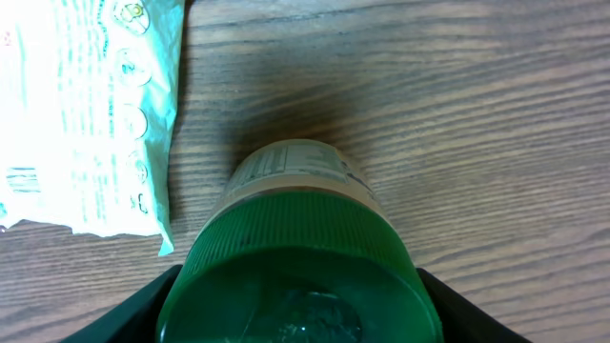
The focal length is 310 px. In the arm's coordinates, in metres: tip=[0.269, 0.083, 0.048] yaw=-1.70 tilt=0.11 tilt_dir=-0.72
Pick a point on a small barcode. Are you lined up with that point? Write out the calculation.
Small barcode: at (22, 177)
Going straight down, the gripper lands at: (295, 203)
Gap right in the image: about -0.105 m
Gap up in the image: about 0.023 m
Image right, in the arm's axes = (cos(yaw), sin(yaw)) = (cos(-1.70), sin(-1.70)) = (-0.129, -0.992)
Image up, in the arm's axes = (-sin(yaw), cos(yaw)) = (0.992, -0.129)
Move = gap right * image right + gap up * image up = -0.105 * (-0.129, -0.992) + 0.023 * (0.992, -0.129) = (0.036, 0.101) m
New position = tip + move = (0.269, 0.083) + (0.036, 0.101) = (0.305, 0.184) m
Length of the move = sqrt(0.036^2 + 0.101^2) = 0.107 m
Lined up (within 0.02 m)? 0.107 >= 0.02, so no
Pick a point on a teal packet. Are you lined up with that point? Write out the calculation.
Teal packet: at (90, 50)
Going straight down, the gripper lands at: (295, 203)
Gap right in the image: about -0.068 m
Gap up in the image: about 0.069 m
Image right, in the arm's axes = (cos(yaw), sin(yaw)) = (cos(-1.70), sin(-1.70)) = (-0.129, -0.992)
Image up, in the arm's axes = (-sin(yaw), cos(yaw)) = (0.992, -0.129)
Move = gap right * image right + gap up * image up = -0.068 * (-0.129, -0.992) + 0.069 * (0.992, -0.129) = (0.077, 0.059) m
New position = tip + move = (0.269, 0.083) + (0.077, 0.059) = (0.346, 0.142) m
Length of the move = sqrt(0.077^2 + 0.059^2) = 0.097 m
Lined up (within 0.02 m)? 0.097 >= 0.02, so no
